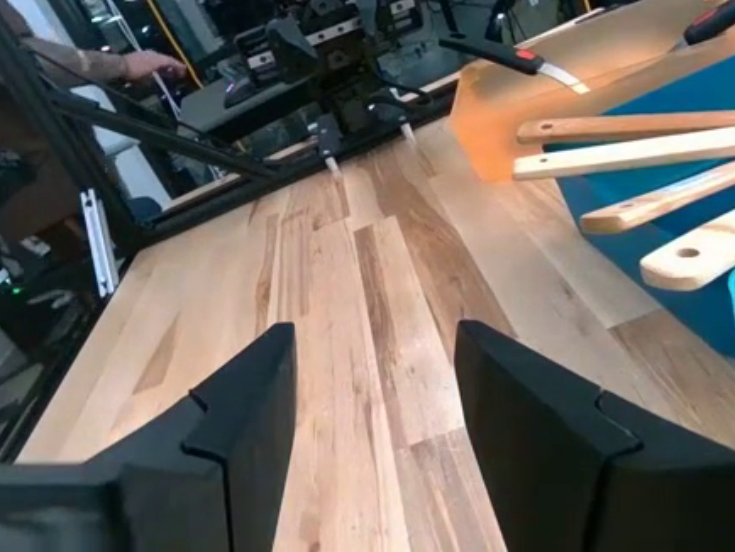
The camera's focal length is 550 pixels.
the wooden spatula at pixel x=700, y=256 sideways correction (cm; use signs: + is right) = 12.8
depth reading for the wooden spatula at pixel x=700, y=256 (cm) = 20.8
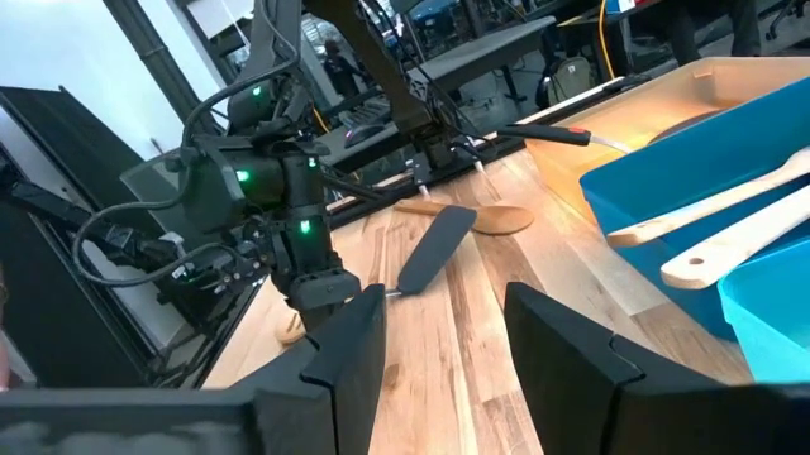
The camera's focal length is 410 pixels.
the blue tray at pixel x=729, y=149 sideways correction (cm; positive means right) = 28.5
depth reading for the wooden spatula at pixel x=710, y=259 (cm) = 21.4
